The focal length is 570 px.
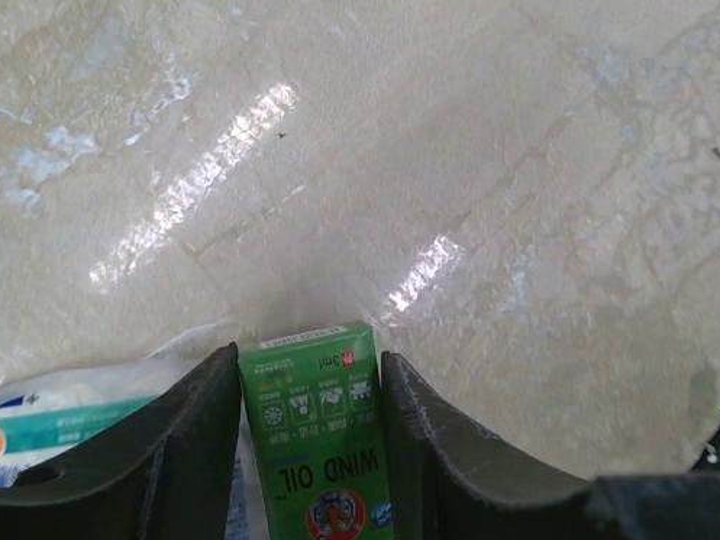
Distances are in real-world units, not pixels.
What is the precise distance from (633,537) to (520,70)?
0.611 ft

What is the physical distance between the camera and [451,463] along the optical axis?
7.7cm

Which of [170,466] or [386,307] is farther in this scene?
[386,307]

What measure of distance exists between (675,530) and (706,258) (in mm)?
209

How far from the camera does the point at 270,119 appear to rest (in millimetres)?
173

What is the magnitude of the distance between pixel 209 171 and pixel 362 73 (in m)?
0.058

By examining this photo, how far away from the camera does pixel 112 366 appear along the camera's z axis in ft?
0.507

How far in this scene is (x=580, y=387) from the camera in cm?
19.5

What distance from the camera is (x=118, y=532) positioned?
4.7 cm

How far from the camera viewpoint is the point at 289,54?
0.175 meters

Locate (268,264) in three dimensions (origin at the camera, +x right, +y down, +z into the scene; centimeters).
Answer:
(-2.8, -0.2, 17.1)

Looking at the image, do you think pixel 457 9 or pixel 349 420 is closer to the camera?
pixel 349 420

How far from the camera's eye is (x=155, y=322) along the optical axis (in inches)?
6.40

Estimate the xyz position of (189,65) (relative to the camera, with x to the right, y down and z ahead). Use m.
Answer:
(-0.051, -0.061, 0.167)

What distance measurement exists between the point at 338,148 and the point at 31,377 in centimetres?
11.2

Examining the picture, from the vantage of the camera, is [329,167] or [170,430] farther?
[329,167]

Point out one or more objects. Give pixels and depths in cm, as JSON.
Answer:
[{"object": "small green cardboard box", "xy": [309, 440], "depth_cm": 13.4}, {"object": "beige desk", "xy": [448, 93], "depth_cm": 18.7}]

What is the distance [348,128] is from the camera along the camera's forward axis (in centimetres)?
17.8
